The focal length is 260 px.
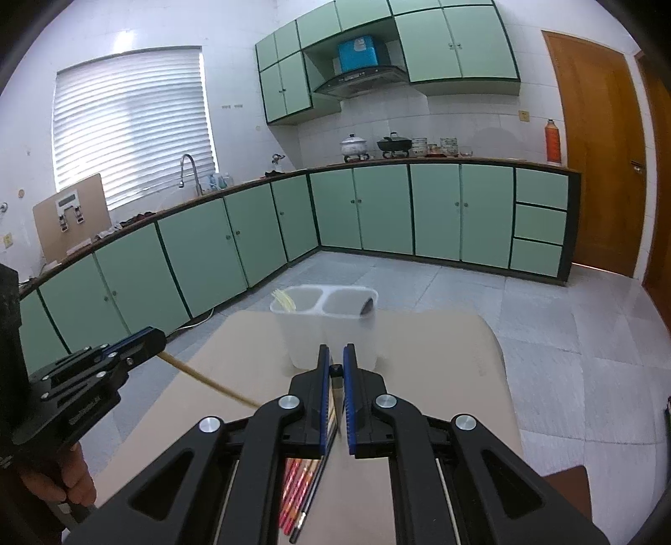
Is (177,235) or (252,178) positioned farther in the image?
(252,178)

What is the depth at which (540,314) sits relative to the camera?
43.60 inches

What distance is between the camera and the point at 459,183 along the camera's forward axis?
4.781 feet

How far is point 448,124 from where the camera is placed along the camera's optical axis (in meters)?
1.706

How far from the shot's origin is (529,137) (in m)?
1.334

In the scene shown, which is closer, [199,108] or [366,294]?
[366,294]

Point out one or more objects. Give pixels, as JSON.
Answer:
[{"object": "black chopstick", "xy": [336, 370]}]

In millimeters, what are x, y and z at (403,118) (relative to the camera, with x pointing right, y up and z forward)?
(610, 1507, 1905)

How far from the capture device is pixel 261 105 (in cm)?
213.8

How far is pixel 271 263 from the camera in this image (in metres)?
1.996

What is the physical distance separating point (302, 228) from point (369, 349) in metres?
2.008

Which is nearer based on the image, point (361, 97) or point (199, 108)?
point (199, 108)

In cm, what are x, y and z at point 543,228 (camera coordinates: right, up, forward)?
(132.1, 36.4, 121.1)

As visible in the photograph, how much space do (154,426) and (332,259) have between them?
201.4 centimetres

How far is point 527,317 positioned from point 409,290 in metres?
0.761

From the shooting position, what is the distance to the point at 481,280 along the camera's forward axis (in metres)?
1.544

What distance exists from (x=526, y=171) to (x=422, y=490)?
1.740 m

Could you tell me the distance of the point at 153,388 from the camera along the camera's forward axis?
1043 mm
